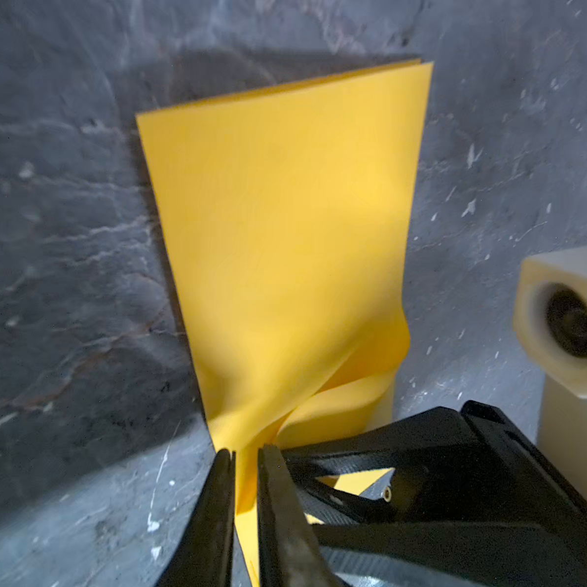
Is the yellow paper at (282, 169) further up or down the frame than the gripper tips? Up.
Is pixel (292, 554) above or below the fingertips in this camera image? Below.
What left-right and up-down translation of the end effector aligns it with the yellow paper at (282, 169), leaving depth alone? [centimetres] Right by 1.0 centimetres; up by 7.3 centimetres.
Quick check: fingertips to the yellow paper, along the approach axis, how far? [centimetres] 2.8 centimetres.
